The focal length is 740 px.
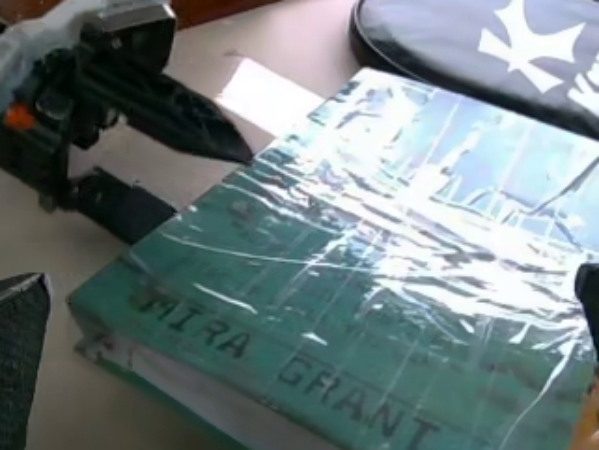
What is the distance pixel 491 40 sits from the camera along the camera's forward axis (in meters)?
0.49

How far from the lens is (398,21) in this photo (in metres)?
0.49

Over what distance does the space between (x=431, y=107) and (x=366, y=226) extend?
0.11 m

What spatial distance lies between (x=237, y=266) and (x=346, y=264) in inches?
1.53

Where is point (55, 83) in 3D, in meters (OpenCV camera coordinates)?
(-0.101, -0.059, 0.297)

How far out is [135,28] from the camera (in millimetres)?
333

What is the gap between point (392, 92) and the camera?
1.244 feet

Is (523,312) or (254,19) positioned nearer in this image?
(523,312)

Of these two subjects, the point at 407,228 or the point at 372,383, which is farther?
the point at 407,228

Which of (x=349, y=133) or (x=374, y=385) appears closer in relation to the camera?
(x=374, y=385)

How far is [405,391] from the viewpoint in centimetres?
22.7

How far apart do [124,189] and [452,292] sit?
147 mm

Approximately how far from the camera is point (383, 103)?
1.201 ft

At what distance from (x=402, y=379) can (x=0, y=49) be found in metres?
0.20

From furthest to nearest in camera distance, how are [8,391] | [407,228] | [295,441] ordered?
[407,228], [295,441], [8,391]

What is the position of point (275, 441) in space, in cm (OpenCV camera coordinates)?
(-0.8, 6.6, 22.4)

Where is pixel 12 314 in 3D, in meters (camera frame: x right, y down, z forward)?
(-0.035, 0.011, 0.088)

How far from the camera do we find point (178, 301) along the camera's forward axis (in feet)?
0.80

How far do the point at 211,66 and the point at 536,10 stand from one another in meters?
0.24

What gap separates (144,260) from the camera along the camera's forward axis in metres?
0.26

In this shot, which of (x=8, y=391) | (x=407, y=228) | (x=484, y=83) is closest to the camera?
(x=8, y=391)

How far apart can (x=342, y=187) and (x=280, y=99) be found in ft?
0.45

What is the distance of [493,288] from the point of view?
0.27 meters
